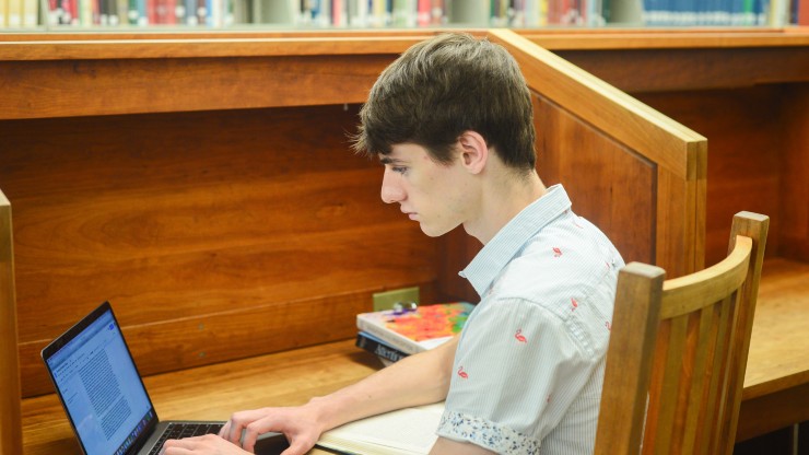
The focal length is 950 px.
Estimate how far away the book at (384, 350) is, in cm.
172.3
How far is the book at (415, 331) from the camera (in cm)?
173.9
